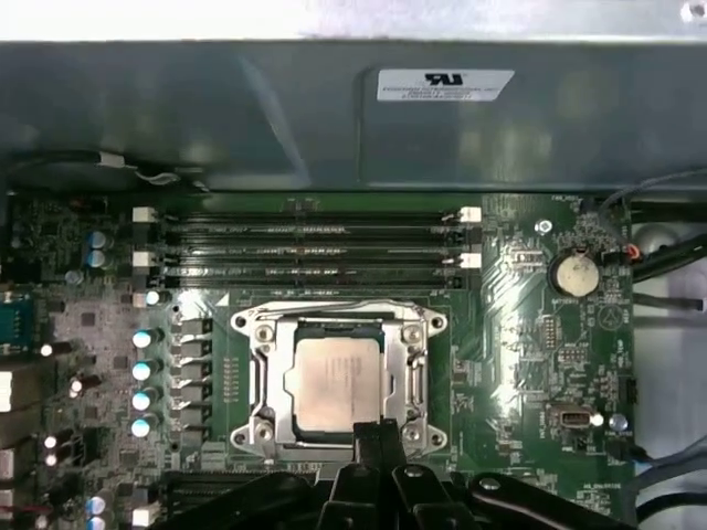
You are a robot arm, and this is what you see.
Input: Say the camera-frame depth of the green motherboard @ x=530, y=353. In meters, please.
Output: around 0.21 m
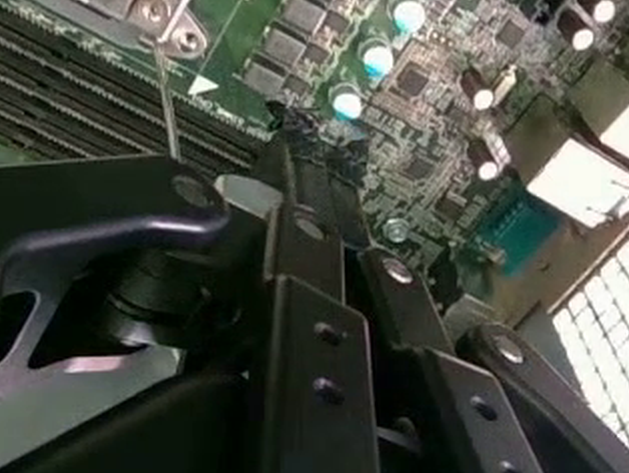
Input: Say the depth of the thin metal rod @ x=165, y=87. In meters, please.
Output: around 0.22 m
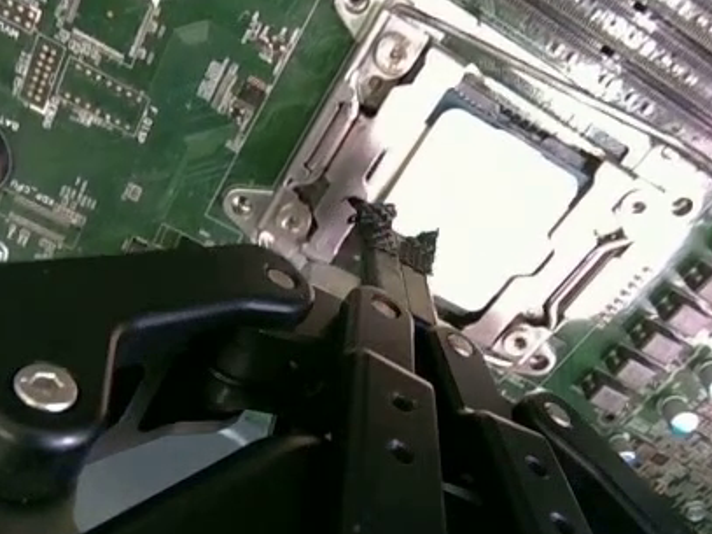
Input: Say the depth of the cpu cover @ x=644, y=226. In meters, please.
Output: around 0.17 m
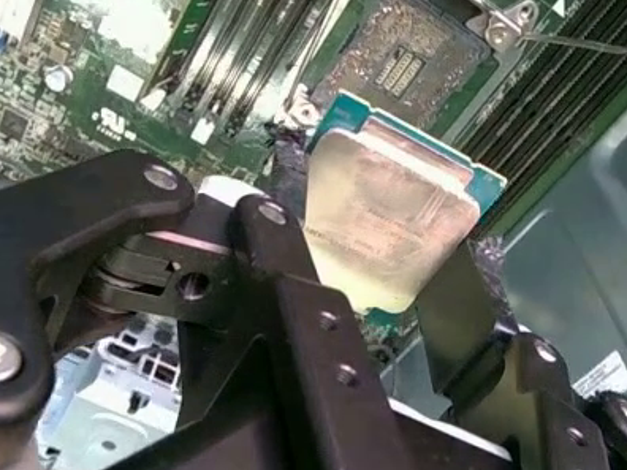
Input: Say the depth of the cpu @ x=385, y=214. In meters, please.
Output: around 0.14 m
